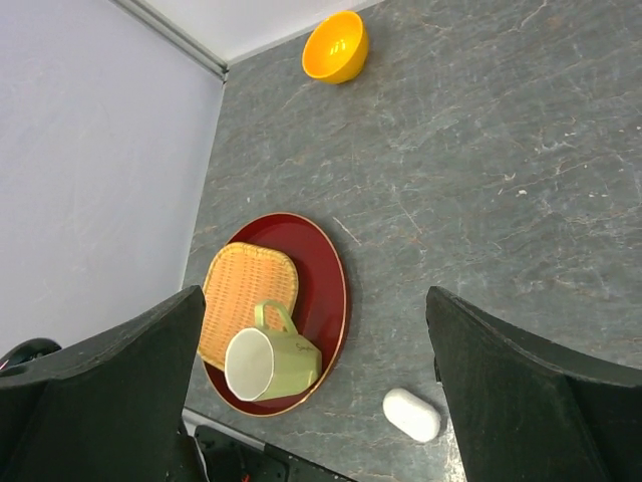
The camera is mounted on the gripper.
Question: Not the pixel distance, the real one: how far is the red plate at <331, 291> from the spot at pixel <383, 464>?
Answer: 22.0 cm

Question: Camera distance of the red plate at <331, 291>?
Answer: 54.9 cm

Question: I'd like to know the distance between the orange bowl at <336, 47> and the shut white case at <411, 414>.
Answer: 54.5 cm

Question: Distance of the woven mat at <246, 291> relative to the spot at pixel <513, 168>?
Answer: 42.3 cm

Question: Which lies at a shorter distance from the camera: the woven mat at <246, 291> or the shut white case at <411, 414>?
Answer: The shut white case

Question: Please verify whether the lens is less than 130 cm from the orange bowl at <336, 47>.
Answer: Yes

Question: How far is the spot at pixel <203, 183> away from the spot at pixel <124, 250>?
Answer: 20.4 cm

